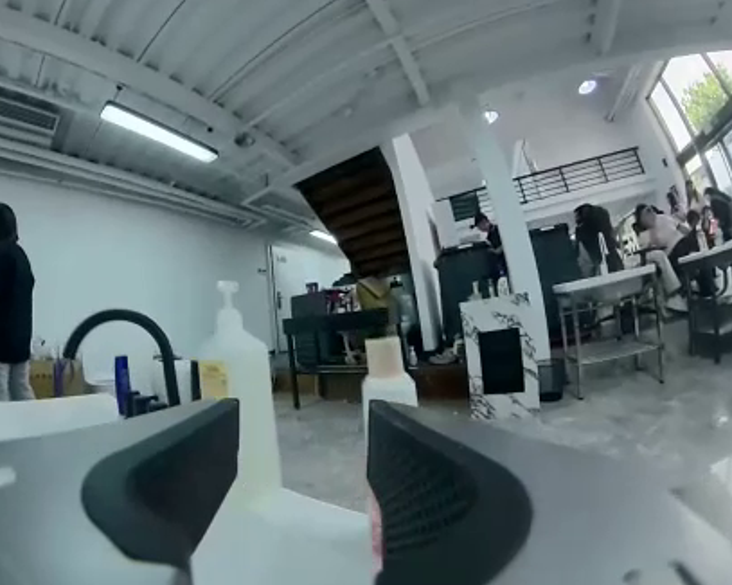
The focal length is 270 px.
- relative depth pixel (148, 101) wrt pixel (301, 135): -1.18 m
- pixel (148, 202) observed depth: 2.56 m
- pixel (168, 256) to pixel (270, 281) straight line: 1.82 m
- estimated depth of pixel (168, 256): 2.83 m
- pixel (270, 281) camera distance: 4.40 m
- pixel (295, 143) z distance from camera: 2.84 m
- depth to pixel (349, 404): 2.44 m
